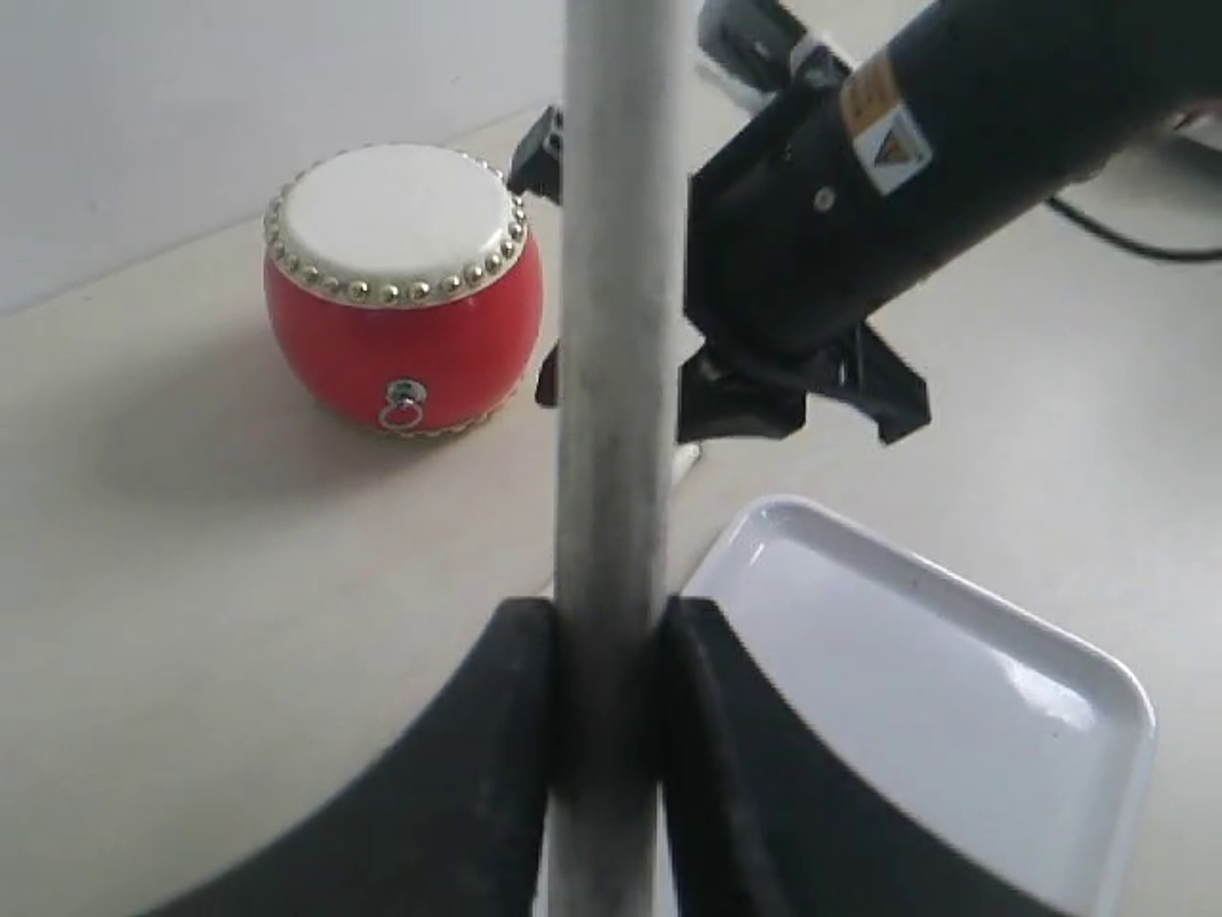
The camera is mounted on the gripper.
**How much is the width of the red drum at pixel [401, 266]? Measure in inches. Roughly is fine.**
I'd estimate 5 inches.

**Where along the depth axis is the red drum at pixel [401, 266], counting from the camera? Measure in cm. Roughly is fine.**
It's about 42 centimetres away.

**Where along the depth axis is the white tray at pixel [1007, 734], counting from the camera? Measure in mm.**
That's 399 millimetres.

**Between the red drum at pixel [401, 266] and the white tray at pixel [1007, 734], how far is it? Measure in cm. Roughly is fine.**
I'd say 33 centimetres.

